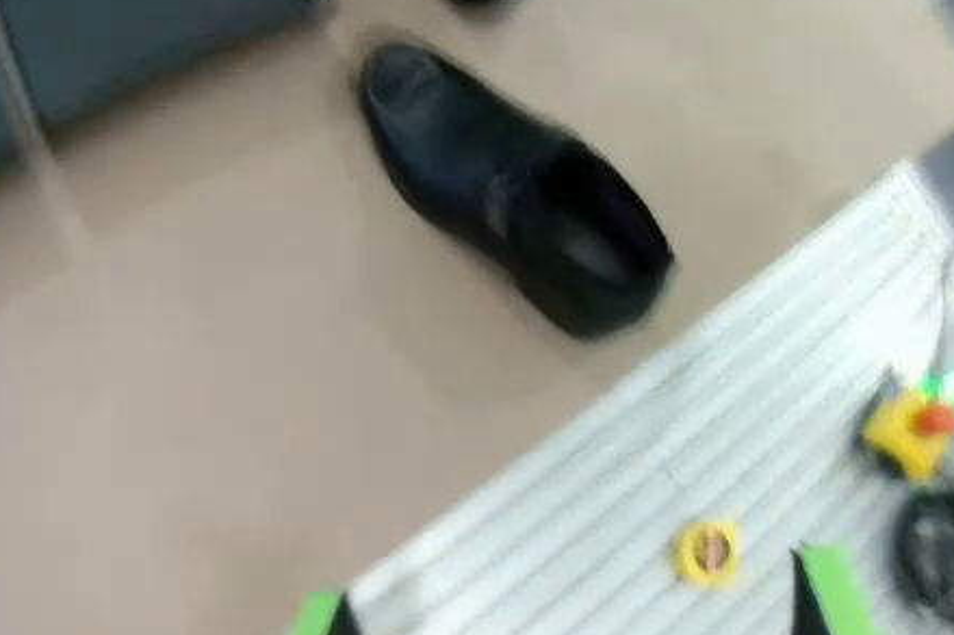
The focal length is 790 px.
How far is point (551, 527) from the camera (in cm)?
66.0
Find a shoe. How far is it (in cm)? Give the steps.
Location: (506, 180)
Edge pixels: (464, 239), (555, 125)
Apparent size = √((555 - 464)² + (239 - 125)²) = 146 px
Physical size ≈ 9.5 cm
Distance from the camera = focal length · physical size / apparent size = 790 · 9.5 / 146 = 51.4 cm
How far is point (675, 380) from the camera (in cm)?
73.3
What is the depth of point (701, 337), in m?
0.753
